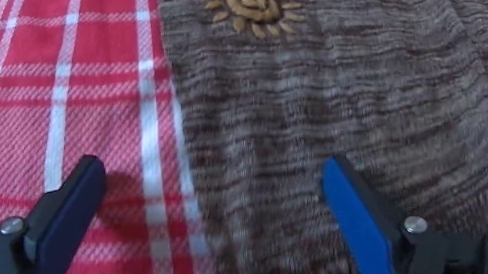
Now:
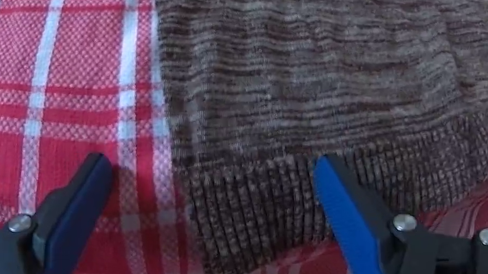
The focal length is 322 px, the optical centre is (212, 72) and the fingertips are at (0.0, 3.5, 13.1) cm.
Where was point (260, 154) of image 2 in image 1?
[312, 265]
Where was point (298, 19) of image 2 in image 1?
[338, 93]
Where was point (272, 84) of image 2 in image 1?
[319, 182]
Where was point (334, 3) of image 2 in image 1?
[373, 65]
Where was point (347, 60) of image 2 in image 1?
[394, 136]
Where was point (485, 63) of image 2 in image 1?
out of view
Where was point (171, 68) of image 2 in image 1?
[205, 176]
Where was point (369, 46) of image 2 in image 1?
[413, 111]
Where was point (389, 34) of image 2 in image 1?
[431, 91]
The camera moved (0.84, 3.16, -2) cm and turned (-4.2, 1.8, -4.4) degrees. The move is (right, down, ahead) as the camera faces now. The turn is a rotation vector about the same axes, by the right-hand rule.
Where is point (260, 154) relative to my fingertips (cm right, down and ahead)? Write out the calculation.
In image 1: (312, 265)
Lens distortion: too large to triangulate
Depth ≈ 12.0 cm
Right of the camera = (x - centre x) * depth / focal length = (260 - 212) * 12.0 / 322 = 1.8 cm
Down from the camera = (y - centre y) * depth / focal length = (154 - 72) * 12.0 / 322 = 3.1 cm
From the fingertips = (right, down, depth) - fingertips = (1.8, 3.1, 12.0) - (0.0, 3.5, 13.1) = (1.8, -0.4, -1.1) cm
Would closing now pinch that exact spot? yes
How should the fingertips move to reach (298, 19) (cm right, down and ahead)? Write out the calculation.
In image 1: (338, 93)
Lens distortion: too large to triangulate
Depth ≈ 16.4 cm
Right of the camera ≈ 4.5 cm
Down from the camera ≈ -2.8 cm
From the fingertips = (right, down, depth) - fingertips = (4.5, -2.8, 16.4) - (0.0, 3.5, 13.1) = (4.5, -6.3, 3.3) cm
Would closing now pinch that exact spot? no
